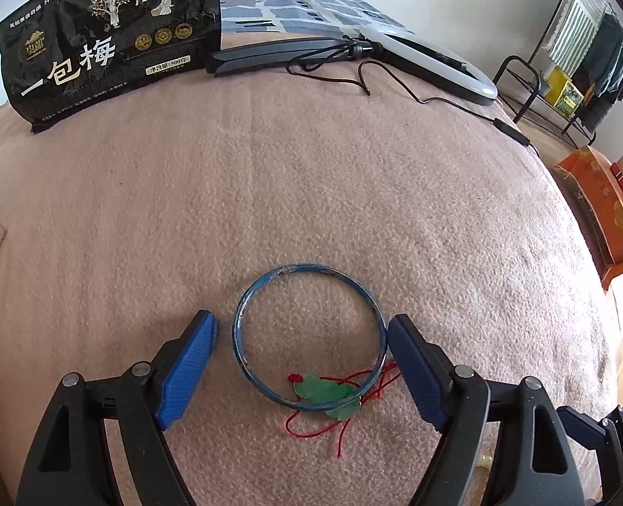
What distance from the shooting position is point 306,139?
17.6 centimetres

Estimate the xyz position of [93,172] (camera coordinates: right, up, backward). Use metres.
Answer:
(-0.151, 0.056, -0.134)

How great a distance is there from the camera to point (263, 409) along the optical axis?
0.10m

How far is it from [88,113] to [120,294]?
0.663ft

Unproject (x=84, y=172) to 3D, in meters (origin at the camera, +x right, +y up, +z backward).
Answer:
(-0.161, 0.056, -0.133)

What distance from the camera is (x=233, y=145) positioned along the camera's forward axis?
16.2 centimetres

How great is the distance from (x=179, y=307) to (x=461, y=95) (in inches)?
15.62

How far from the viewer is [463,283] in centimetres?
14.3

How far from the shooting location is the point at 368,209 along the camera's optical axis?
0.15m

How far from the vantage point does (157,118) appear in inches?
6.52

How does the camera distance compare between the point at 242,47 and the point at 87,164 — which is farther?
the point at 242,47

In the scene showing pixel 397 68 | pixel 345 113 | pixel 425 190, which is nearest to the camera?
pixel 425 190

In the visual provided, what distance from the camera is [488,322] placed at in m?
0.14

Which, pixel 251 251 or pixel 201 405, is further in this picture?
pixel 251 251

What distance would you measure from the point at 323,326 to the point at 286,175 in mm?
91

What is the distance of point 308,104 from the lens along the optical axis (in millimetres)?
198

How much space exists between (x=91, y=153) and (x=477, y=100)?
454 mm
